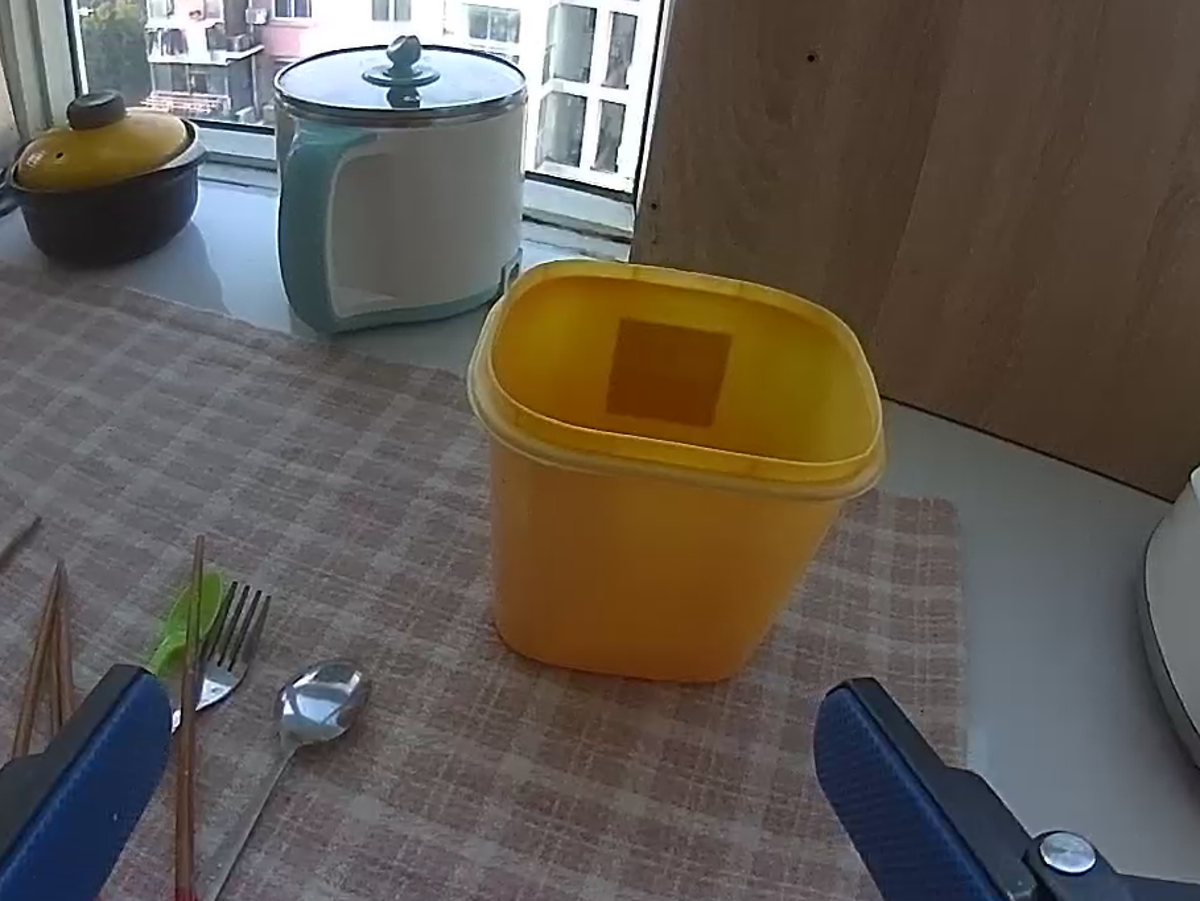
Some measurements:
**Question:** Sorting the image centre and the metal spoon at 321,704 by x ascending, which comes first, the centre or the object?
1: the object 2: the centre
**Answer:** 1

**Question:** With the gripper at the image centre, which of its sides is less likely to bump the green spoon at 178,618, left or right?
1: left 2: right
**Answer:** 2

